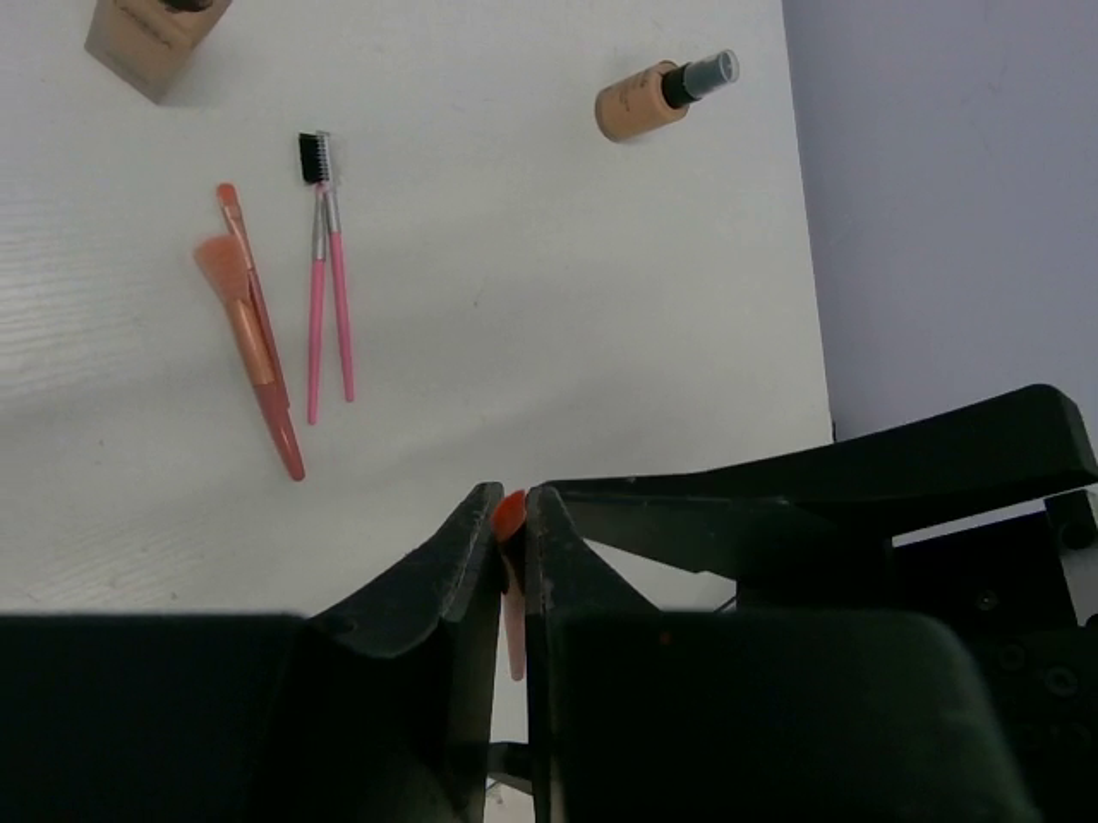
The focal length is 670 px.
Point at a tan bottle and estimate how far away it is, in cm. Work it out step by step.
Location: (654, 98)
Endpoints: (598, 124), (736, 60)
Size in the image = sqrt((736 - 598)**2 + (124 - 60)**2) = 152 px
Actual size ~ 9.5 cm
Depth = focal length * actual size / size in the image = 670 * 9.5 / 152 = 41.9 cm
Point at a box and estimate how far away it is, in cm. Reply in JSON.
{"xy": [143, 38], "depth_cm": 23.8}
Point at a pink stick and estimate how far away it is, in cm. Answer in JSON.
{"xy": [337, 239], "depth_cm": 33.2}
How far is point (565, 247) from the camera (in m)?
0.431
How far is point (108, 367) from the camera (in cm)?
27.4
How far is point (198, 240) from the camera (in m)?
0.293
